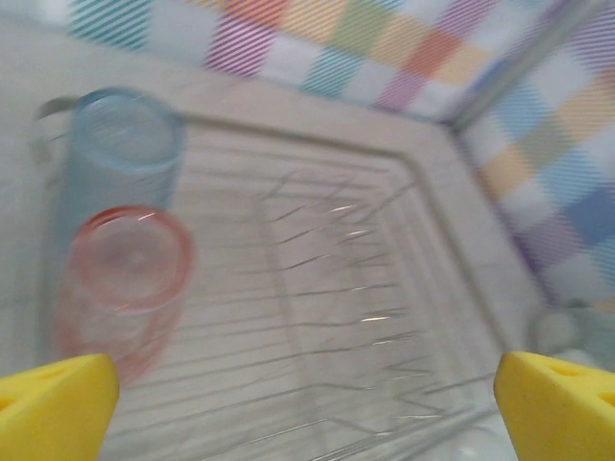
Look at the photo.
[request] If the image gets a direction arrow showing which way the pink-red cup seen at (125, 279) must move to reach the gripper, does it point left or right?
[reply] right
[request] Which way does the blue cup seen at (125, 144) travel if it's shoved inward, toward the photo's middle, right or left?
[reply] right
